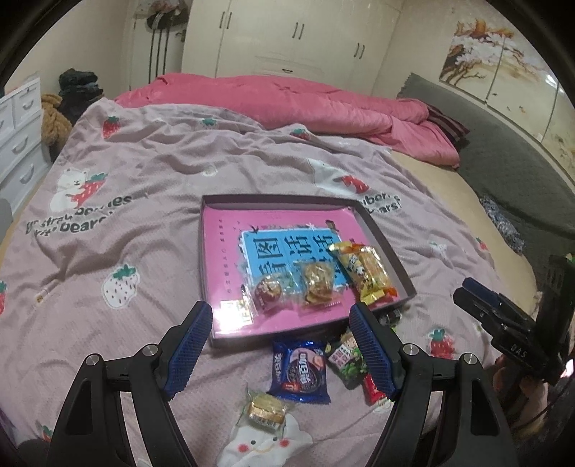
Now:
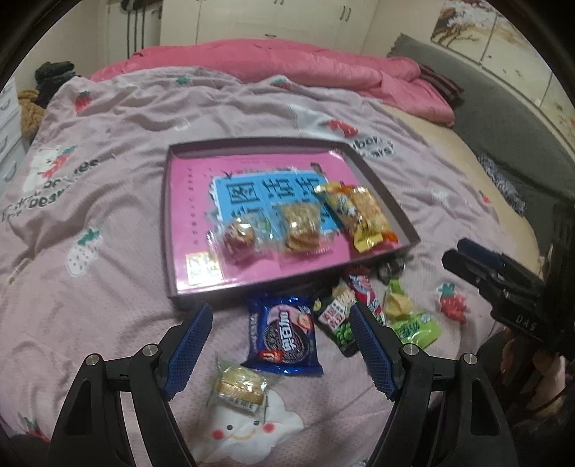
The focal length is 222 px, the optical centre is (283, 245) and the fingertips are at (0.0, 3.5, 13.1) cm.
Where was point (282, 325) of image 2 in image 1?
[301, 363]
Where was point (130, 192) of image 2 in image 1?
[167, 237]
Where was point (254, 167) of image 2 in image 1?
[277, 223]
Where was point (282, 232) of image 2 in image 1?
[302, 288]
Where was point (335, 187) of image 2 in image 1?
[346, 246]
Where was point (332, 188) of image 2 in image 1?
[344, 248]
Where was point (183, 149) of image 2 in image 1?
[215, 200]
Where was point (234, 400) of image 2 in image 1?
[262, 420]
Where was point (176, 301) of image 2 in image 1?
[213, 341]
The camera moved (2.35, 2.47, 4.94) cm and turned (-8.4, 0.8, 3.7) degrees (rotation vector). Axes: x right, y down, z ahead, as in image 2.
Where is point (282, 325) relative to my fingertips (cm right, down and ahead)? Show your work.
Match in image 1: (301, 363)
Lens distortion: too large to triangulate
Depth by eye ~ 17.6 cm
Right of the camera ~ 0.0 cm
Down from the camera ~ 6.6 cm
From the fingertips = (right, down, depth) - fingertips = (0.0, 6.6, 17.6) - (0.0, 3.5, 13.1) = (0.0, 3.1, 4.5) cm
Between the fingers? no
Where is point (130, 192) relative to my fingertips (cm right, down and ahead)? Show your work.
Match in image 1: (167, 237)
Lens distortion: too large to triangulate
Depth by eye ~ 22.2 cm
Right of the camera ~ -18.8 cm
Down from the camera ~ -6.6 cm
From the fingertips = (right, down, depth) - fingertips = (-18.8, -6.6, 22.2) - (0.0, 3.5, 13.1) = (-18.8, -10.1, 9.1) cm
Between the fingers? no
